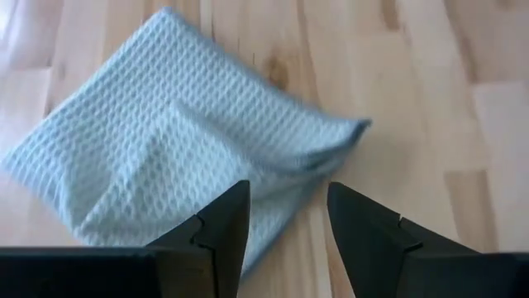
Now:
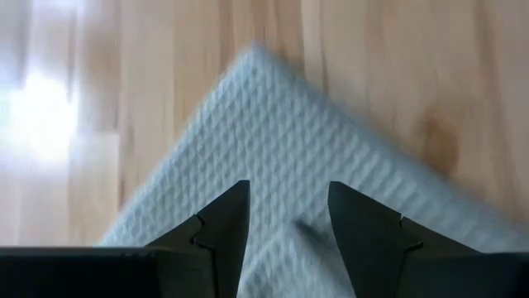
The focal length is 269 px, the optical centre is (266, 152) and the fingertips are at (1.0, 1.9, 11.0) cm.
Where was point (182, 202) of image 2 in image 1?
[101, 109]
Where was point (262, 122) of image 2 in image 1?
[167, 52]
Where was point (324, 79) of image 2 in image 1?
[212, 29]
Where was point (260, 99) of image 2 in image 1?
[166, 38]
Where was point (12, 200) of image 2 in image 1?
out of view
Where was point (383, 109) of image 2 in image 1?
[246, 50]
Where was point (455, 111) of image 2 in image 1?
[287, 52]
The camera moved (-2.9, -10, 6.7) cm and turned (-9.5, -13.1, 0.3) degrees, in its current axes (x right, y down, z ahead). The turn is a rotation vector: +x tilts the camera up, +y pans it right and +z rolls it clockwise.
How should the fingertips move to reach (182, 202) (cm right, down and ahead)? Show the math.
In image 1: (101, 109)
Lens distortion: small
Without the rotation = (101, 109) rotated by (9.5, 13.1, -0.3) degrees = (172, 69)
Shift in y = 69 - 202 = -133 px
Pixels from centre = 69 - 152 = -83 px
Depth = (focal length * move down - pixels from centre * move ahead) / shift = (269 * (-10) - (-83) * 6.7) / (-133) = (-2690 - (-556.1)) / (-133) = -2133.9 / (-133) = 16.0 cm
Right of the camera = (x - centre x) * depth / focal length = (182 - 266) * 16.0 / 269 = -5.0 cm
Down from the camera = (y - centre y) * depth / focal length = (202 - 152) * 16.0 / 269 = 3.0 cm
From the fingertips = (right, down, depth) - fingertips = (-5.0, 3.0, 16.0) - (1.0, 1.9, 11.0) = (-6.0, 1.1, 5.0) cm
Would closing now pinch that exact spot? no
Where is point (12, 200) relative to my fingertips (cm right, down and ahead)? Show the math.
In image 1: out of view, so can't triangulate
Depth by eye ≈ 20.8 cm
Right of the camera ≈ -19.9 cm
Down from the camera ≈ 3.8 cm
From the fingertips = (right, down, depth) - fingertips = (-19.9, 3.8, 20.8) - (1.0, 1.9, 11.0) = (-20.9, 1.9, 9.8) cm
Would closing now pinch that exact spot? no
